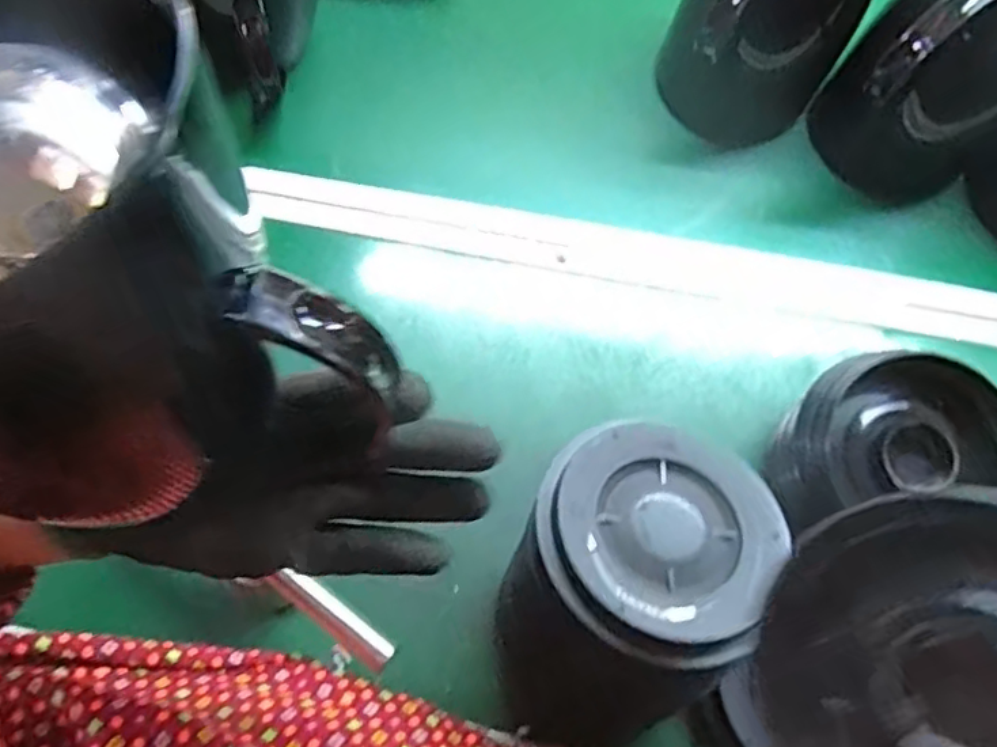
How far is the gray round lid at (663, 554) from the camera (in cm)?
37.9
